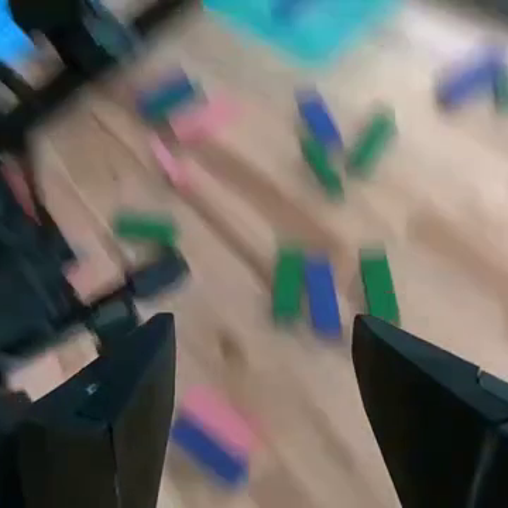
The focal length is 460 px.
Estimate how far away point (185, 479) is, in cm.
39.1
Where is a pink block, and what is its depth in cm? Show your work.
Position in the image: (208, 409)
Endpoints: (186, 393), (253, 446)
Span in the image = sqrt((253 - 186)**2 + (446 - 393)**2) = 85 px
Real span ~ 7.7 cm
Depth = focal length * real span / span in the image = 460 * 7.7 / 85 = 41.7 cm
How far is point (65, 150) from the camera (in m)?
0.625
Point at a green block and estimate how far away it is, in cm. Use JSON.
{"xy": [374, 261], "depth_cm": 42.1}
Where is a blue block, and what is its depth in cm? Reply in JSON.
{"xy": [318, 270], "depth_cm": 43.3}
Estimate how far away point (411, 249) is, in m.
0.428
